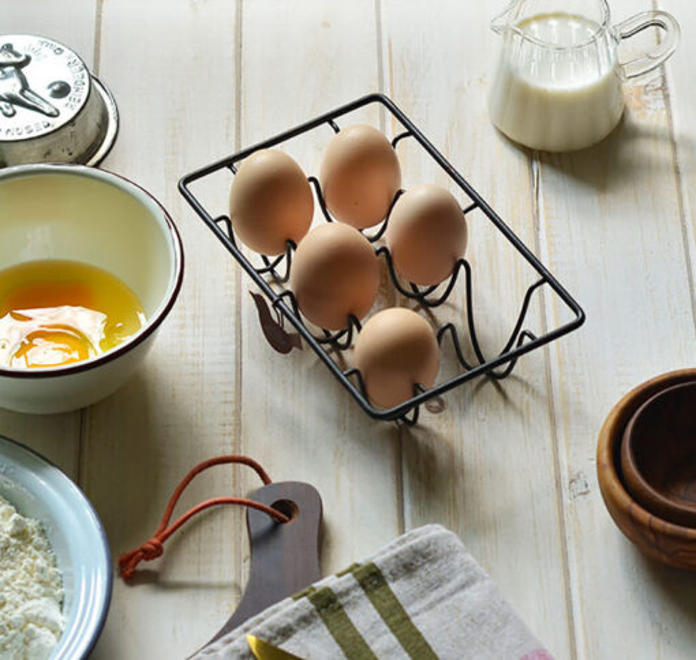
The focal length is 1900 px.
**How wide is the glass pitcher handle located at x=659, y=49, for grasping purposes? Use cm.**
3.6

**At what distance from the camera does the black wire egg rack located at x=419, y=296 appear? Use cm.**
101.7

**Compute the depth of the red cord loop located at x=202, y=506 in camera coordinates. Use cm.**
93.9

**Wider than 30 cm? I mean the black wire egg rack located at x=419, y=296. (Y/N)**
N

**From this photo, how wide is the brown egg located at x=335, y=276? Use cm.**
4.3

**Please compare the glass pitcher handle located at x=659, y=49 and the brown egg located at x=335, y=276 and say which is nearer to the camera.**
brown egg

